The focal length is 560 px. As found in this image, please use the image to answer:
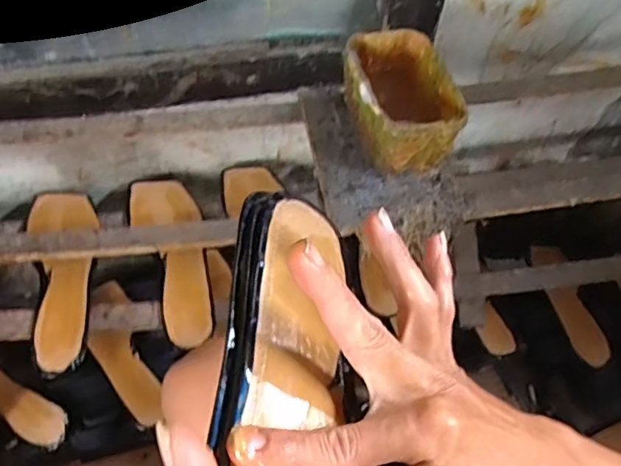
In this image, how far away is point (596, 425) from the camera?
2.961 feet

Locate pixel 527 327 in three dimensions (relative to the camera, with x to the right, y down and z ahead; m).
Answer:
(0.362, 0.158, 0.929)

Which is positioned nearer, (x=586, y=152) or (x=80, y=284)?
(x=80, y=284)

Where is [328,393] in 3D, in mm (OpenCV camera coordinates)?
(8, 77, 267)

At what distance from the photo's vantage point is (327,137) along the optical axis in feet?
1.97

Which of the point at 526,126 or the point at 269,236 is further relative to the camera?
the point at 526,126

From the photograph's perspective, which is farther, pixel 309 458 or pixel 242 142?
pixel 242 142

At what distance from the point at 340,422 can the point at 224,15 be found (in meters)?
0.54

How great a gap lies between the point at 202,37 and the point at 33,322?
389 millimetres

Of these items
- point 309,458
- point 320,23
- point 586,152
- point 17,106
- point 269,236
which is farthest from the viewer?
point 586,152

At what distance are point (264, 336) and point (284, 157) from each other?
594 mm

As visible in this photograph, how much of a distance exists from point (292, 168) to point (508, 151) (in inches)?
16.08

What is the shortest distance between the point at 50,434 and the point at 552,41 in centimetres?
89.3

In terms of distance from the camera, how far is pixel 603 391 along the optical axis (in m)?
0.87

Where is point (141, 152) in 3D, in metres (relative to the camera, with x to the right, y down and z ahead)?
(-0.227, -0.107, 0.750)

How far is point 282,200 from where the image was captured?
1.052 feet

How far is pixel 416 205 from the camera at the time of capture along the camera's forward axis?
53.8 centimetres

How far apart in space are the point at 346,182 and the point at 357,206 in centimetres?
3.3

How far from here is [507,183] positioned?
82.9 centimetres

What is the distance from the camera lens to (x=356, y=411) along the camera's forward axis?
0.27 meters

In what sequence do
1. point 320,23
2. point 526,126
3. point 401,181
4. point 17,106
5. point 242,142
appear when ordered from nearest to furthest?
point 401,181 < point 17,106 < point 320,23 < point 242,142 < point 526,126

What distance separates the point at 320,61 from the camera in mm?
705

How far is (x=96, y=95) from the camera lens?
0.65 meters
